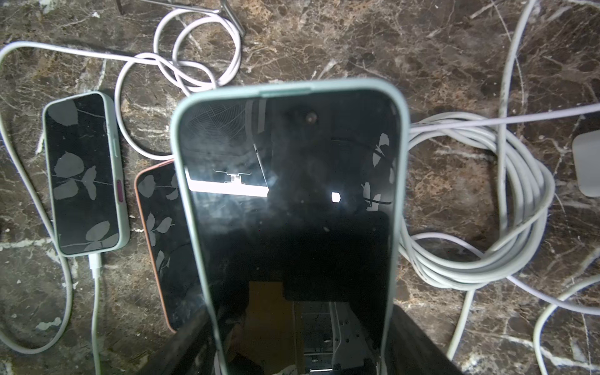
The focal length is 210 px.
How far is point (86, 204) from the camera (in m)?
0.216
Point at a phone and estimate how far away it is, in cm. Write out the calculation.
Pixel: (90, 219)
Edges: (75, 95), (94, 252)
Span in pixels = sqrt((94 - 75)^2 + (252 - 95)^2) = 158 px
Actual span: about 15.5 cm
Distance = focal length * actual span / span in pixels = 210 * 15.5 / 158 = 20.6 cm
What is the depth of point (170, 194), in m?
0.205
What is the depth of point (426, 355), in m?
0.063
